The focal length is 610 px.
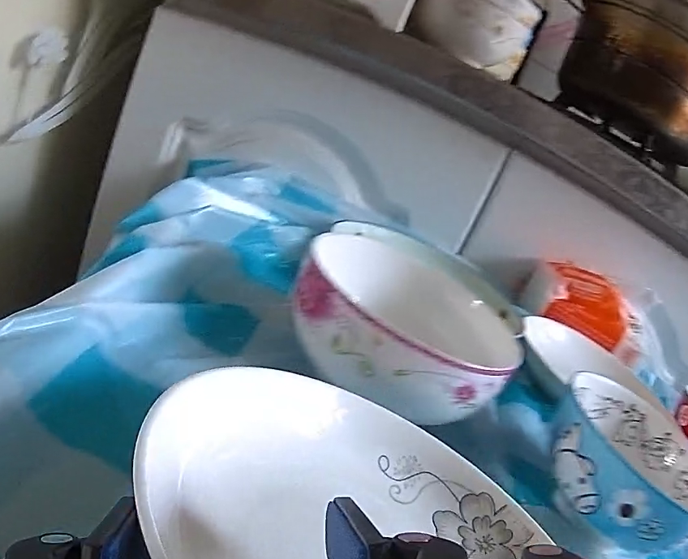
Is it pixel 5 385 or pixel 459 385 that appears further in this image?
pixel 459 385

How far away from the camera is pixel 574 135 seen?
1.849 feet

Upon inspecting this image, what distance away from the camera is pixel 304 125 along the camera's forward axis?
0.634 metres

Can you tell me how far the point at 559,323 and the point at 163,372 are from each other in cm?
41.0

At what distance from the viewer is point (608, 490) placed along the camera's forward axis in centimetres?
26.0

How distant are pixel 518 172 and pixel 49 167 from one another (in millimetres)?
540

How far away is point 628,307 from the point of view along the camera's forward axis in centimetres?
56.2

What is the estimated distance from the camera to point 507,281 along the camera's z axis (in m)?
0.641

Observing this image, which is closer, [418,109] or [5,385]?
[5,385]

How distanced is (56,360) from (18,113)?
0.475 meters

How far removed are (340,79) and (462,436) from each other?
41.3 centimetres

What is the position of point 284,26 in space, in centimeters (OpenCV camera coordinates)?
(-5.3, -26.4, 58.8)

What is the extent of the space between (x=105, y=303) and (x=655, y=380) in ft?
1.966

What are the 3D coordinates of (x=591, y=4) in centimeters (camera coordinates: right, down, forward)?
(36.7, -40.5, 76.1)

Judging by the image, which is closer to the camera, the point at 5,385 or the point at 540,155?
the point at 5,385

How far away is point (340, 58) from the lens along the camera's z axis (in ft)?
1.967

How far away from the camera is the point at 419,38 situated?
0.615 meters

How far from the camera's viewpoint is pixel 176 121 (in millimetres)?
655

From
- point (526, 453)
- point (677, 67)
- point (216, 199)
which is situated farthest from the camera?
point (677, 67)

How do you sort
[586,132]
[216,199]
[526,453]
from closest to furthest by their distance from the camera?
[526,453], [216,199], [586,132]

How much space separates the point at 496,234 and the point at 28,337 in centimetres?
50.6

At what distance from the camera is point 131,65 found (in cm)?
71.6

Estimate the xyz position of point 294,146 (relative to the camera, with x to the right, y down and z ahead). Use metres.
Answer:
(-0.050, -0.144, 0.642)
